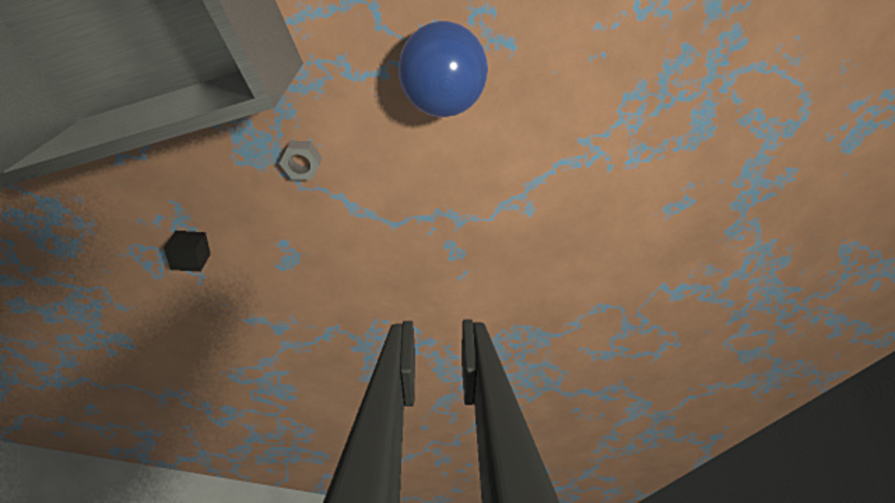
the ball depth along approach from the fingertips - 19 cm
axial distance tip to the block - 21 cm
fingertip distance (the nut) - 27 cm
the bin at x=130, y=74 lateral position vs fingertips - 20 cm left
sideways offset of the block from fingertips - 20 cm left
